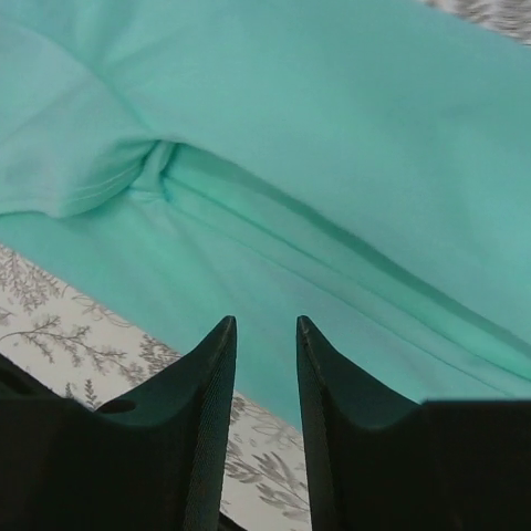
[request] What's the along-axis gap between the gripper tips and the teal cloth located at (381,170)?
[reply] Approx. 100 mm.
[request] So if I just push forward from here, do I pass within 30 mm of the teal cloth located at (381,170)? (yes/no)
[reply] No.
